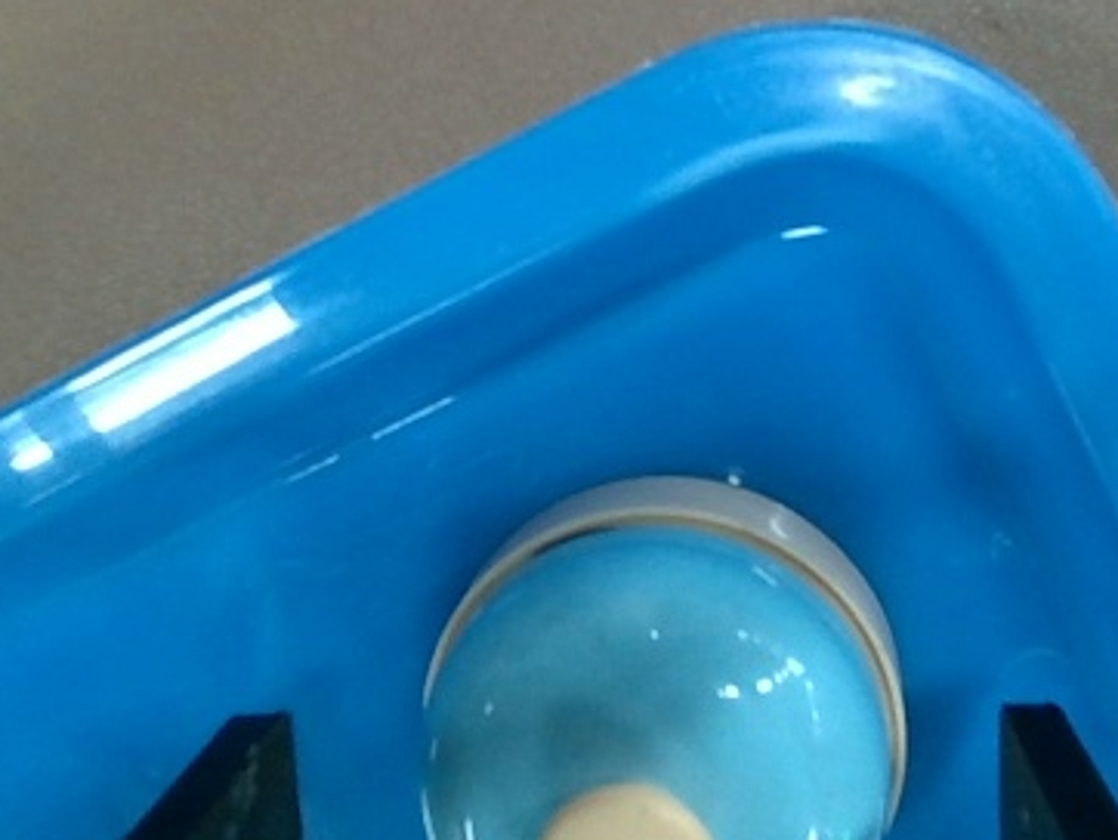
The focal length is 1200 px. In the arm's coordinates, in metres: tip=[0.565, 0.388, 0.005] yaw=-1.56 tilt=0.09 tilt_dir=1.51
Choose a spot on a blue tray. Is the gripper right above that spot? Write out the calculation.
Blue tray: pixel (813, 267)
Where the gripper would land: (647, 730)
Gap right in the picture ≈ 0.023 m
Gap up in the picture ≈ 0.064 m
Picture right, in the arm's axes = (cos(yaw), sin(yaw)) = (cos(-1.56), sin(-1.56)) = (0.011, -1.000)
Picture up, in the arm's axes = (-sin(yaw), cos(yaw)) = (1.000, 0.011)
Move = gap right · picture right + gap up · picture up = 0.023 · (0.011, -1.000) + 0.064 · (1.000, 0.011) = (0.064, -0.022) m
Goal = tip + move = (0.565, 0.388) + (0.064, -0.022) = (0.629, 0.366) m
Length of the move = √(0.064² + (-0.022)²) = 0.068 m
Lined up (within 0.02 m)? 0.068 ≥ 0.02, so no
